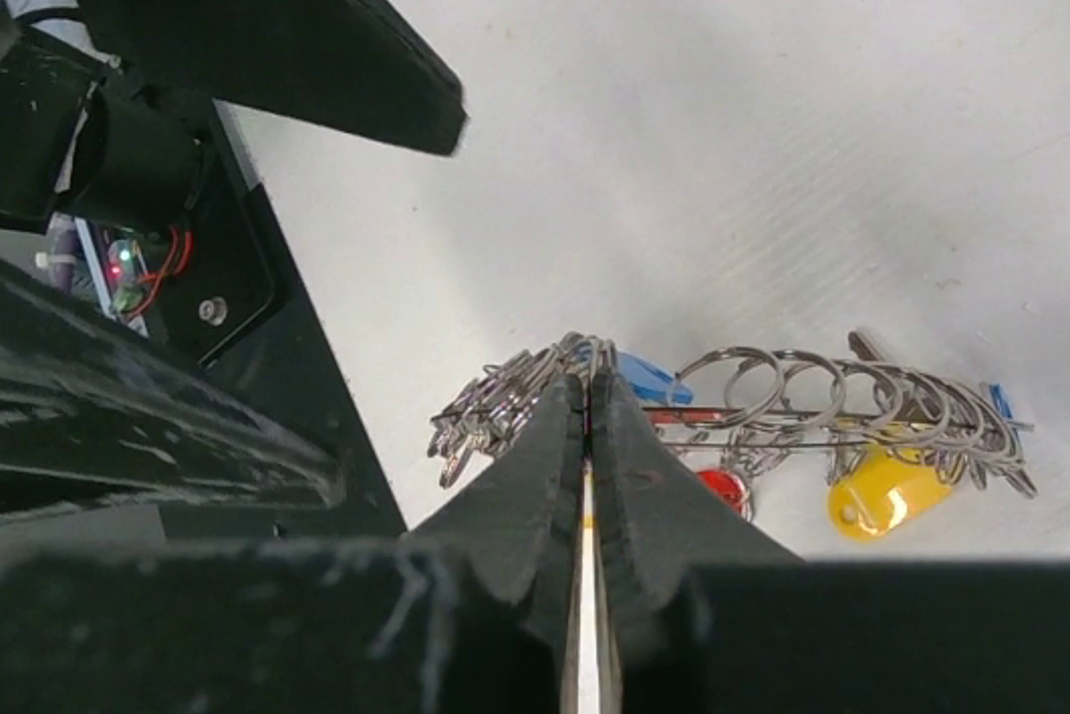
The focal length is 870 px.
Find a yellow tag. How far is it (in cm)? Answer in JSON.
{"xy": [889, 489], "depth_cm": 28.0}
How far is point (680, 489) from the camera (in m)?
0.093
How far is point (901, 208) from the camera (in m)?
0.297
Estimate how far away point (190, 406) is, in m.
0.108
